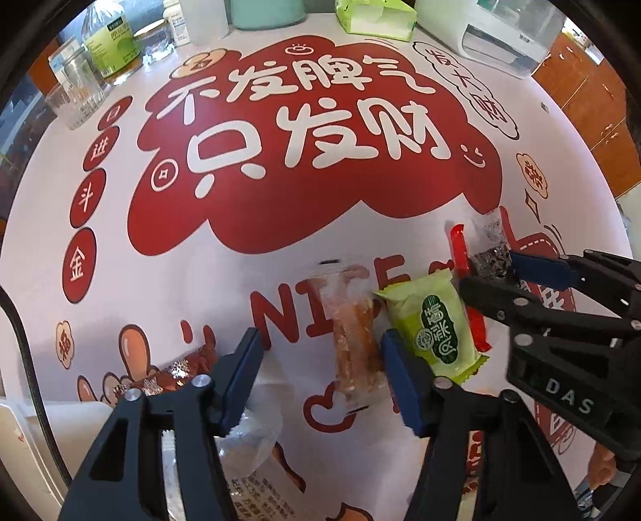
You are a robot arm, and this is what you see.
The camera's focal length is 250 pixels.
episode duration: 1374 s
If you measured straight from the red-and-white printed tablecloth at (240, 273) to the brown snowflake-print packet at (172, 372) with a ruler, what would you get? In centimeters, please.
6.9
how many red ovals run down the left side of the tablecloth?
four
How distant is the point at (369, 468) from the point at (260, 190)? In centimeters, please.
18.3
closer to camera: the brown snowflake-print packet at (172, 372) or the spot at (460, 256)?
brown snowflake-print packet
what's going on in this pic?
Black gripper jaws are over a table with a printed cloth, with several small snack packets lying on it and bottles and glasses at the back.
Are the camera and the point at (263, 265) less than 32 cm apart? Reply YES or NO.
YES
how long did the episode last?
The episode lasted 1374 s.
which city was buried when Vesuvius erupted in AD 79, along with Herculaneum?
Pompeii
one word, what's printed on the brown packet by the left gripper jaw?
snowflakes
